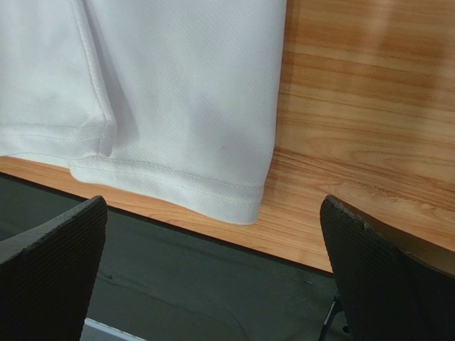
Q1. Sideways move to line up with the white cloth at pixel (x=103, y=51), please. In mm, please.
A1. 57 mm left.

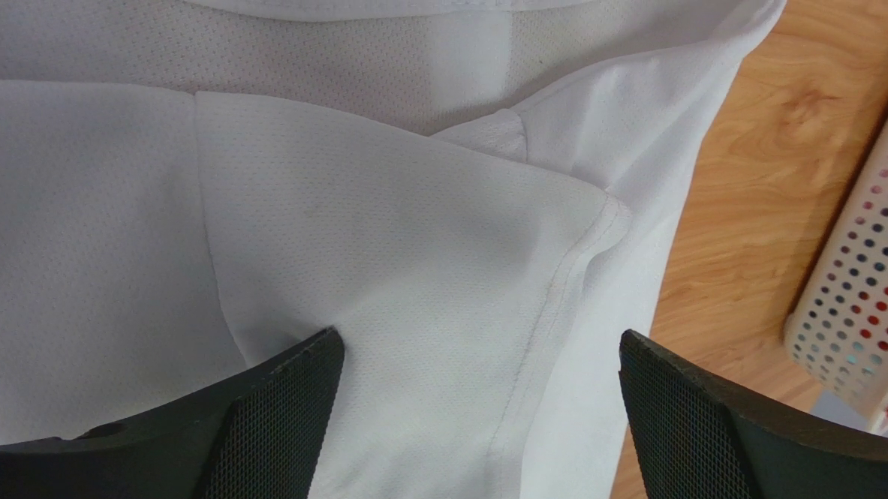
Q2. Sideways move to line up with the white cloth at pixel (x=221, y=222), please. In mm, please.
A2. 61 mm left.

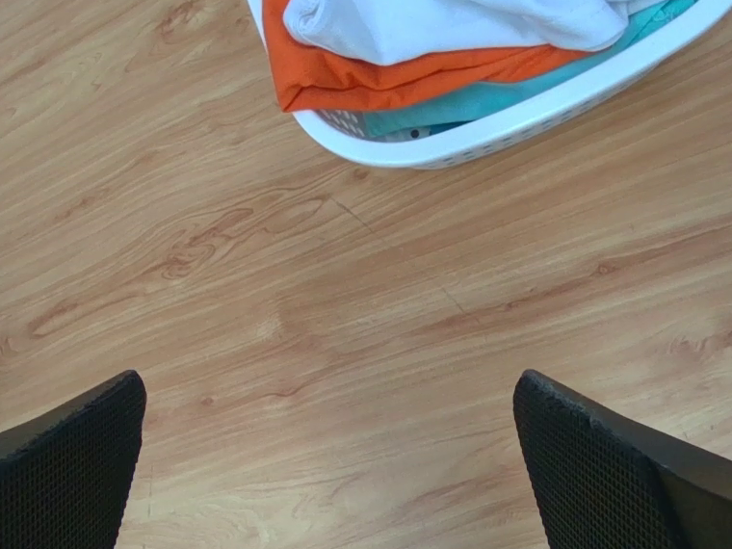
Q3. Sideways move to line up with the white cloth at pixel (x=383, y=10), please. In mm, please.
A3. 23 mm right.

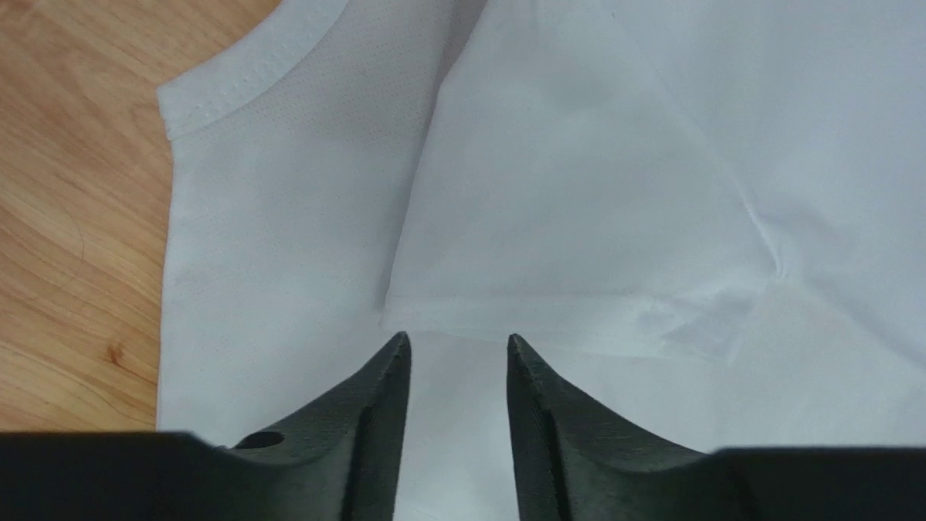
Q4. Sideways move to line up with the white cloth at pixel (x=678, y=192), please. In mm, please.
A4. 90 mm right.

